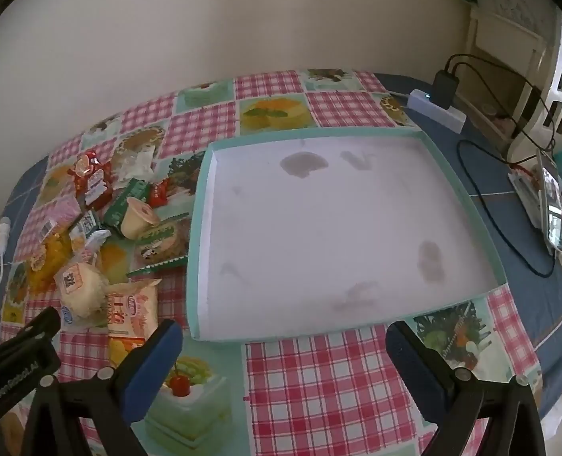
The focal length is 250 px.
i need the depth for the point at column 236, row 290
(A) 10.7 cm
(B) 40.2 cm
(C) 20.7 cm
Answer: C
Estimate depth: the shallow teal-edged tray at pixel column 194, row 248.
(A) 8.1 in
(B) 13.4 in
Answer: A
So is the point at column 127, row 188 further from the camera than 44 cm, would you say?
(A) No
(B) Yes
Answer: A
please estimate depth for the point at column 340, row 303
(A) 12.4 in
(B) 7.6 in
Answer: B
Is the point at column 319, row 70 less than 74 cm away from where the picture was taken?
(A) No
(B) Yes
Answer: B
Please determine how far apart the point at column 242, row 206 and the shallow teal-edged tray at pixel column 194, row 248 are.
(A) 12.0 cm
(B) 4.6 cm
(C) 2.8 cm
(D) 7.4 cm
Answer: D
